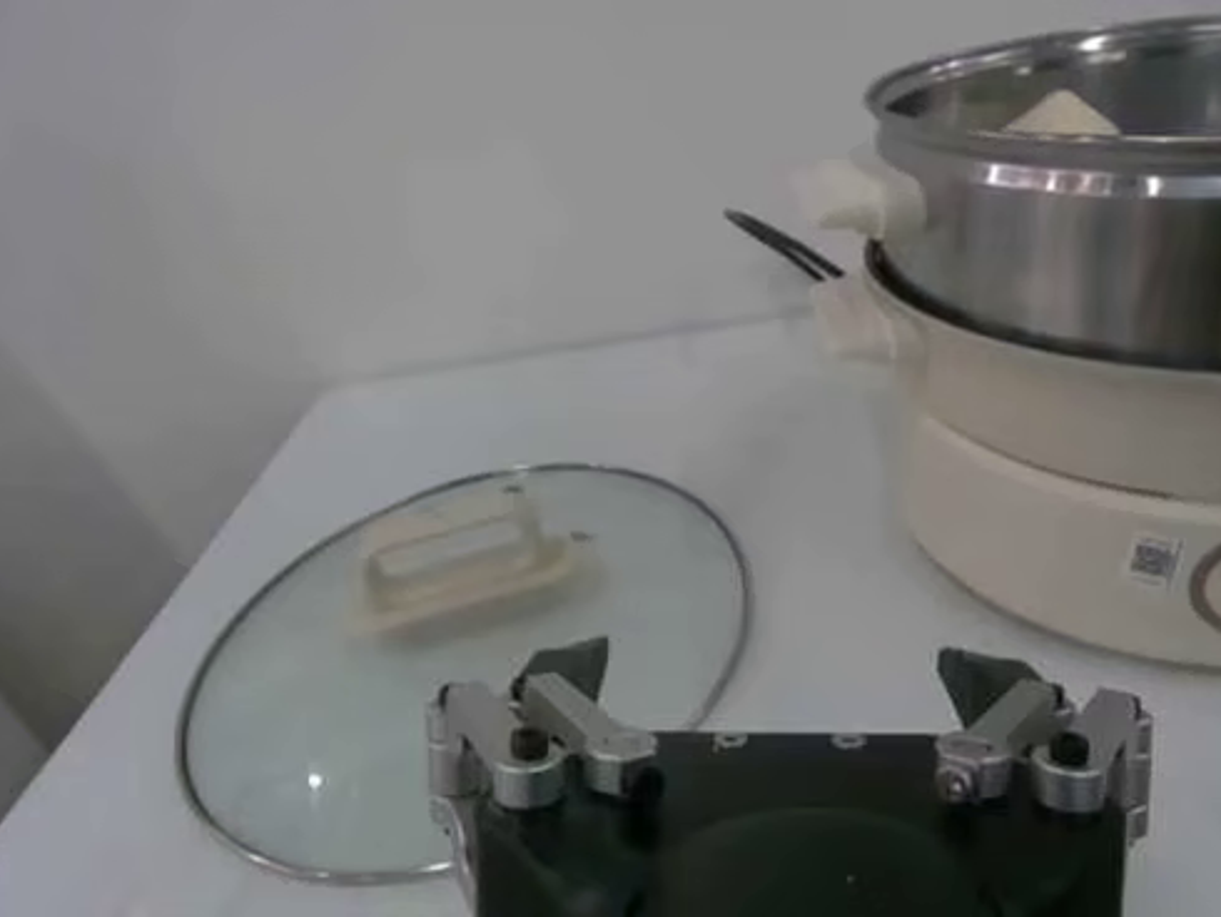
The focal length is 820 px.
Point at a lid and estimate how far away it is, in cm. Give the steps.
Pixel: (554, 554)
Endpoints: (198, 811), (714, 515)
Span in the image = √((714 − 198)² + (811 − 515)²) = 595 px
True span ≈ 27.4 cm
Depth = focal length × true span ÷ span in the image = 820 × 27.4 ÷ 595 = 37.8 cm
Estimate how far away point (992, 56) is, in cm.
44.9
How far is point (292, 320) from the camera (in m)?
0.663
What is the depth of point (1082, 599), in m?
0.343
